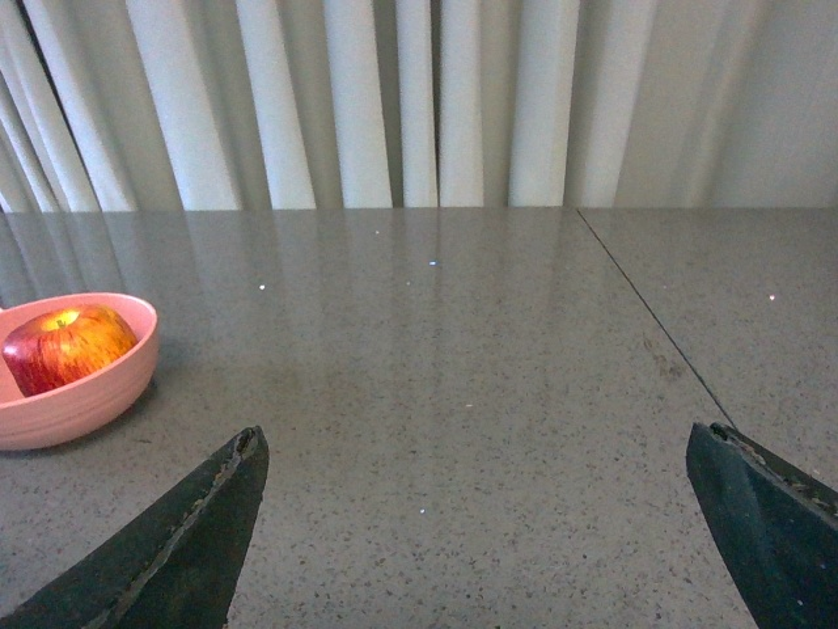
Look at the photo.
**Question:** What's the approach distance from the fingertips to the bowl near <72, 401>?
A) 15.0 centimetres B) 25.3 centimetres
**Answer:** A

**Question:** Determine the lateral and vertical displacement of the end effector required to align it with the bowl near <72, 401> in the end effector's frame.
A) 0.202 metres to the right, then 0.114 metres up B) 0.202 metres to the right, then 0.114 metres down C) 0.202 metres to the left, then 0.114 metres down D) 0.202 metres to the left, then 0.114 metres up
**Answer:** C

